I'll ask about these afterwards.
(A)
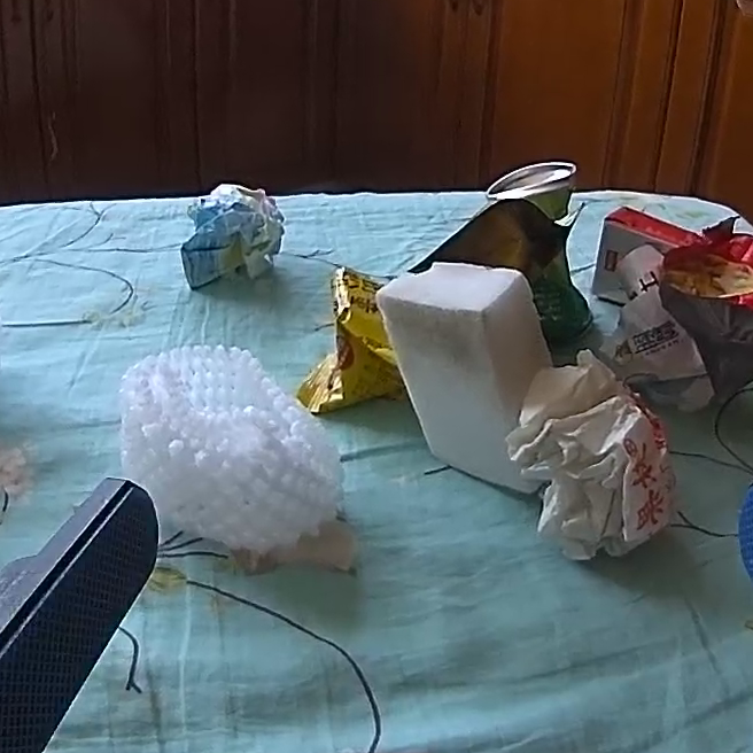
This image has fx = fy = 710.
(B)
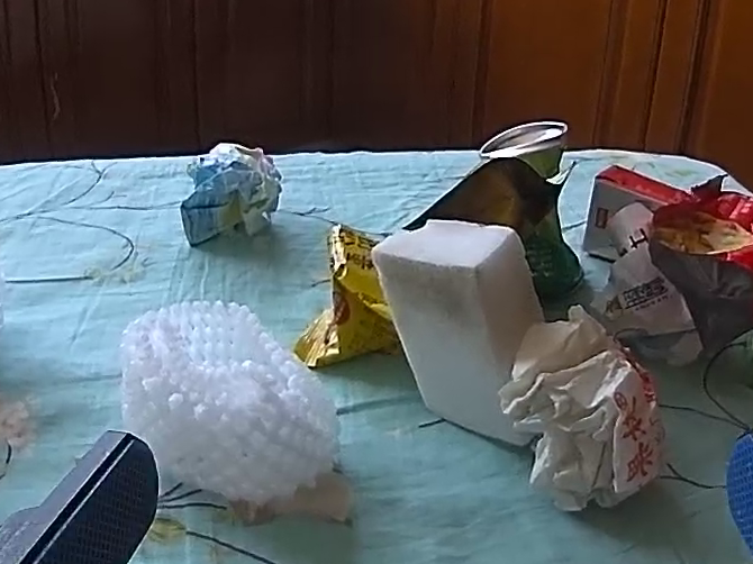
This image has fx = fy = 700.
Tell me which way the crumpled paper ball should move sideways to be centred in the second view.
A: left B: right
A
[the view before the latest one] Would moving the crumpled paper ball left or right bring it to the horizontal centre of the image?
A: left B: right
A
